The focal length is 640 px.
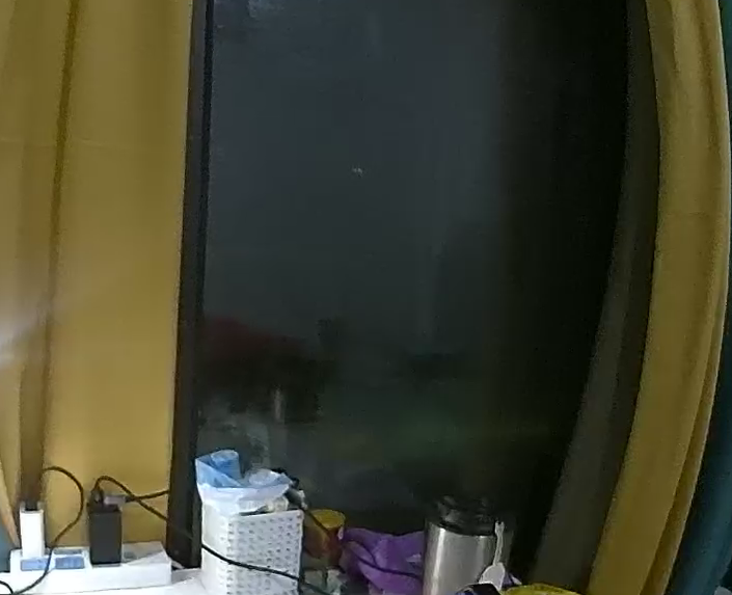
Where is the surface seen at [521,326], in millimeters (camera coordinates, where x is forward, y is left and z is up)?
(904, -225, -35)

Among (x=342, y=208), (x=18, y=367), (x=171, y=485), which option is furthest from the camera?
(x=342, y=208)

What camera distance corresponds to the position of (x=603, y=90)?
36.57 inches

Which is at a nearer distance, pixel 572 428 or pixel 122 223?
pixel 122 223

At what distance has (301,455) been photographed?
782 mm

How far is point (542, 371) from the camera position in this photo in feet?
3.017

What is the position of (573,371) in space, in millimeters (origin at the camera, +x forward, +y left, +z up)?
(909, -310, -95)

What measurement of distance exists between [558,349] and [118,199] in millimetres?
639

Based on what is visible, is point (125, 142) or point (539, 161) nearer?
point (125, 142)

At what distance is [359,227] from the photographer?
799mm

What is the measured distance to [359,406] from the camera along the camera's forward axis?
31.92 inches

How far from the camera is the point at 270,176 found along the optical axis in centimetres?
74.6

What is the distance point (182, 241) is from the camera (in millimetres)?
642

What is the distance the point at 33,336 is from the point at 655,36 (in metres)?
0.894

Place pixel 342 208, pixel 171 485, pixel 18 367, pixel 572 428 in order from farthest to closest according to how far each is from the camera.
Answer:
pixel 572 428, pixel 342 208, pixel 171 485, pixel 18 367

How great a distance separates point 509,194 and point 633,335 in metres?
0.257

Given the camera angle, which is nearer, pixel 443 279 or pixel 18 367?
pixel 18 367

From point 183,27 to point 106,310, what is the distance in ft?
0.994

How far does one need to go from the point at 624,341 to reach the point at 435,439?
30.6cm

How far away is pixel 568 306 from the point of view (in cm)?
92.3

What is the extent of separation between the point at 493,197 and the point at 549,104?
7.41 inches

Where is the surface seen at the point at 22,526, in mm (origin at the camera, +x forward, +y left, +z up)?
(609, 379, -255)

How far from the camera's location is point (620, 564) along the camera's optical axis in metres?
0.796
